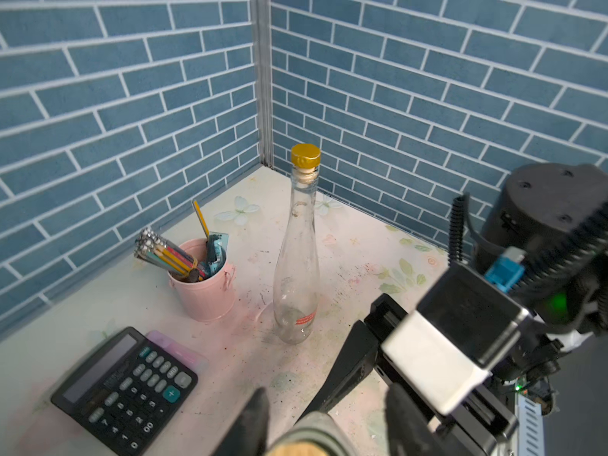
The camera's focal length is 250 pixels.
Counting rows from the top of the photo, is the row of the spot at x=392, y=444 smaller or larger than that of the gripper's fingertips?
The row number is larger for the spot at x=392, y=444.
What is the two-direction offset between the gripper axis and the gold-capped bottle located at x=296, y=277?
The gripper should go 4.2 centimetres left and 11.2 centimetres down.
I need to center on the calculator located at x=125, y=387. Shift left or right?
Pretty sure it's left.
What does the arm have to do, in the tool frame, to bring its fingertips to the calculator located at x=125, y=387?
The hand-frame displacement from the fingertips to the calculator located at x=125, y=387 is 29.9 centimetres left, 25.8 centimetres down and 18.6 centimetres forward.
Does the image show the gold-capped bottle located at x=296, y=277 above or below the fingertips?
In the image, the gold-capped bottle located at x=296, y=277 is above the fingertips.
